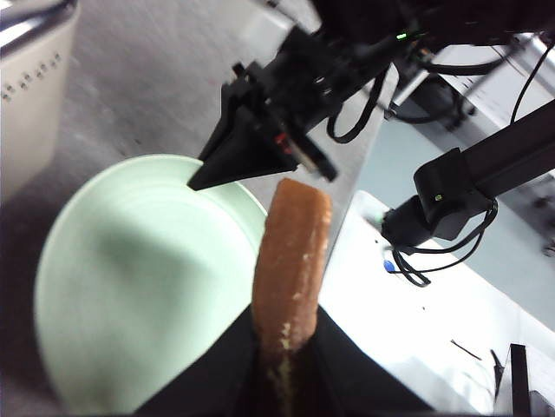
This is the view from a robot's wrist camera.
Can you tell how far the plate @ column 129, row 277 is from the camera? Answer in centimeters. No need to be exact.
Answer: Roughly 27 cm
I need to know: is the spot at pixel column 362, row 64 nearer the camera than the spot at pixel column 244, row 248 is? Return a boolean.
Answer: True
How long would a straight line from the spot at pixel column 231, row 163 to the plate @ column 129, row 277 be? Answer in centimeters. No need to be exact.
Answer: Roughly 11 cm
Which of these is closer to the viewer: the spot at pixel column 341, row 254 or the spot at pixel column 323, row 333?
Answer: The spot at pixel column 323, row 333
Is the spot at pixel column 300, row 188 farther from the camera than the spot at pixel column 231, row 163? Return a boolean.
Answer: False
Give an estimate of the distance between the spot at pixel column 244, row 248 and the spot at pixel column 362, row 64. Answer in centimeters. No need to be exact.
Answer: Roughly 17 cm
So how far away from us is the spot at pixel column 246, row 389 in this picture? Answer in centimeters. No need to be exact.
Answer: Roughly 8 cm
